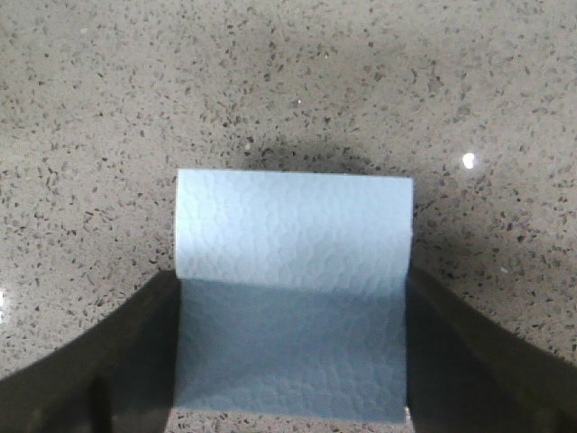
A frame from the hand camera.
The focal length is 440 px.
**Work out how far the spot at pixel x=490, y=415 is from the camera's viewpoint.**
Close to 69 mm.

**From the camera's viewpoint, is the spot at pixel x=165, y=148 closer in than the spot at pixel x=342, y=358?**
No.

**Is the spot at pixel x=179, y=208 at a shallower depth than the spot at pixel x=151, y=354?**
No.

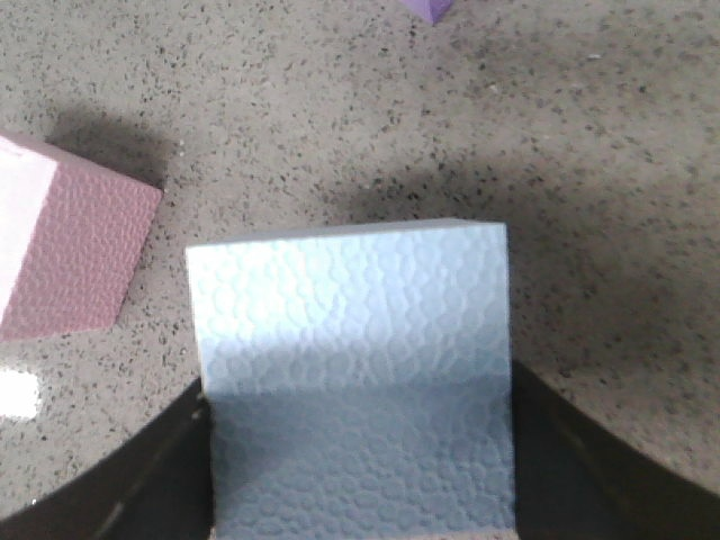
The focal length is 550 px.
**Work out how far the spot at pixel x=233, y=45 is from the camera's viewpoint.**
Close to 225 mm.

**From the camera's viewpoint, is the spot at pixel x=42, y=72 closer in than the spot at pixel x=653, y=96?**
No.

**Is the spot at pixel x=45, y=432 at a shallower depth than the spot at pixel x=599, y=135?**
No.

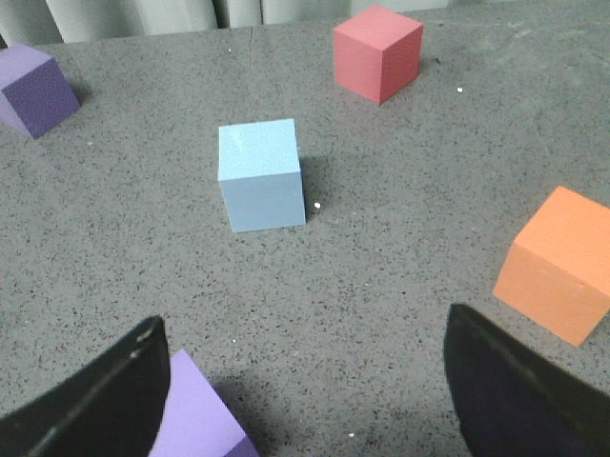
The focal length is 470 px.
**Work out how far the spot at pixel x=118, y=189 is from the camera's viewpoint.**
Close to 422 mm.

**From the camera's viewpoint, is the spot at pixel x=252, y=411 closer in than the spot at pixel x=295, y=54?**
Yes.

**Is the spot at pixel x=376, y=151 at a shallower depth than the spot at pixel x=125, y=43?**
Yes.

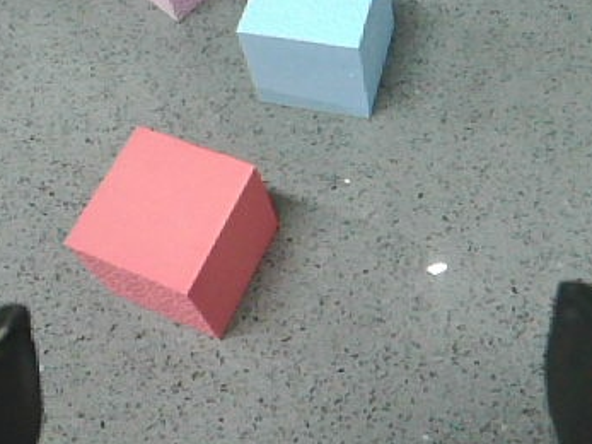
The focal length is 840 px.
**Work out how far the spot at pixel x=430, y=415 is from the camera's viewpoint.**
Close to 361 mm.

